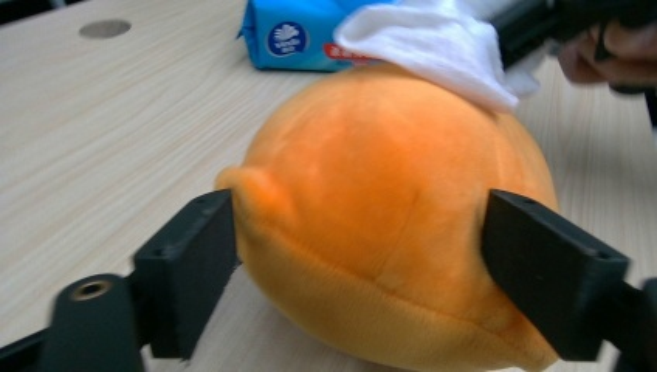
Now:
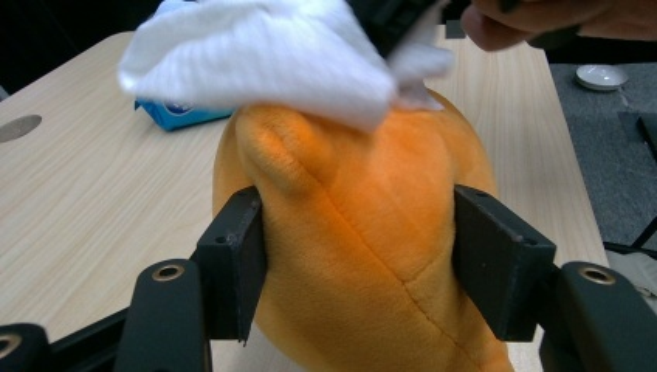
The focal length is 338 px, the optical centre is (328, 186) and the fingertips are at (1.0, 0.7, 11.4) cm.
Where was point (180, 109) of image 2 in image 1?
[279, 50]
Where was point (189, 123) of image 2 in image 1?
[282, 67]
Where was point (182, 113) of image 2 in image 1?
[280, 55]
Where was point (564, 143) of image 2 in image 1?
[653, 169]
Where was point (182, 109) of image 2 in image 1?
[281, 50]
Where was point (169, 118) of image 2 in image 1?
[266, 56]
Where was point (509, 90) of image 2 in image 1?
[603, 120]
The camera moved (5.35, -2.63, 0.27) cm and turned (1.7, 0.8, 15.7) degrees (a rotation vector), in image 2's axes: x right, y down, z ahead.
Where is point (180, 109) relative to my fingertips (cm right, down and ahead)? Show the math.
In image 1: (279, 50)
Lens distortion: small
With the camera's turn undone = (279, 50) rotated by (-1.7, -0.8, -15.7) degrees = (241, 80)
Parallax in x = 241 - 180 = 61 px
Pixels from centre = 241 - 328 = -87 px
Depth = (focal length * move right - pixels from centre * move ahead) / parallax = (338 * 5.35 - (-87) * 0.27) / 61 = (1808.3 - (-23.49)) / 61 = 1831.79 / 61 = 30.0 cm
Right of the camera = (x - centre x) * depth / focal length = (180 - 328) * 30.0 / 338 = -13.1 cm
Down from the camera = (y - centre y) * depth / focal length = (109 - 186) * 30.0 / 338 = -6.8 cm
Offset = (right, down, depth) - fingertips = (-13.1, -6.8, 30.0) - (1.0, 0.7, 11.4) = (-14.1, -7.5, 18.6) cm
Between the fingers? no
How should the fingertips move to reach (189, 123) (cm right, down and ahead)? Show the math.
In image 1: (282, 67)
Lens distortion: small
With the camera's turn undone = (282, 67) rotated by (-1.7, -0.8, -15.7) degrees = (249, 95)
Parallax in x = 249 - 189 = 60 px
Pixels from centre = 249 - 328 = -79 px
Depth = (focal length * move right - pixels from centre * move ahead) / parallax = (338 * 5.35 - (-79) * 0.27) / 60 = (1808.3 - (-21.33)) / 60 = 1829.63 / 60 = 30.5 cm
Right of the camera = (x - centre x) * depth / focal length = (189 - 328) * 30.5 / 338 = -12.5 cm
Down from the camera = (y - centre y) * depth / focal length = (123 - 186) * 30.5 / 338 = -5.7 cm
Offset = (right, down, depth) - fingertips = (-12.5, -5.7, 30.5) - (1.0, 0.7, 11.4) = (-13.5, -6.4, 19.1) cm
Between the fingers? no
